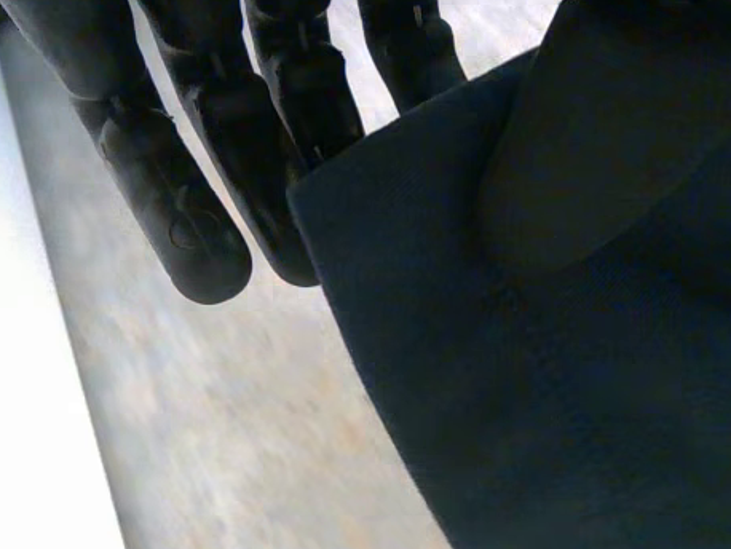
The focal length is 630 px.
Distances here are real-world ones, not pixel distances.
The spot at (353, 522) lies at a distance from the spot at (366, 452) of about 0.06 metres.
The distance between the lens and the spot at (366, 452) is 0.59 metres.
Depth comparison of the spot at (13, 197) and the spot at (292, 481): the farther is the spot at (13, 197).
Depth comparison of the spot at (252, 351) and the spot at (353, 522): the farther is the spot at (252, 351).
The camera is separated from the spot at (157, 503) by 0.65 metres.
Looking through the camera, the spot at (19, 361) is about 0.67 metres away.
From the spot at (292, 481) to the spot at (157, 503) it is 0.15 metres.
